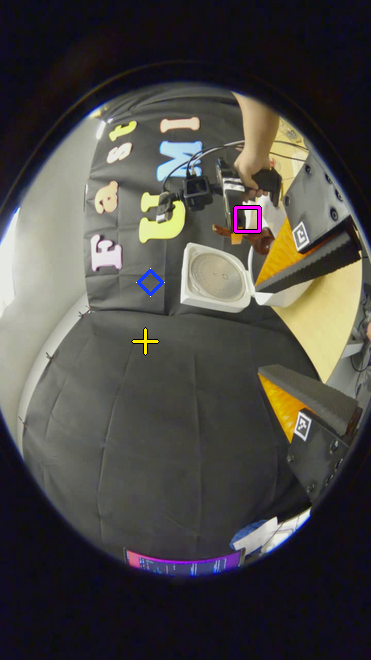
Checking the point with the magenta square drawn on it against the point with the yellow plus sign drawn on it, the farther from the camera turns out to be the point with the yellow plus sign drawn on it.
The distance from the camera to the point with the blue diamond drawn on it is 111.8 cm.
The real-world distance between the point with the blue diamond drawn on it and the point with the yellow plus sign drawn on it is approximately 42.4 cm.
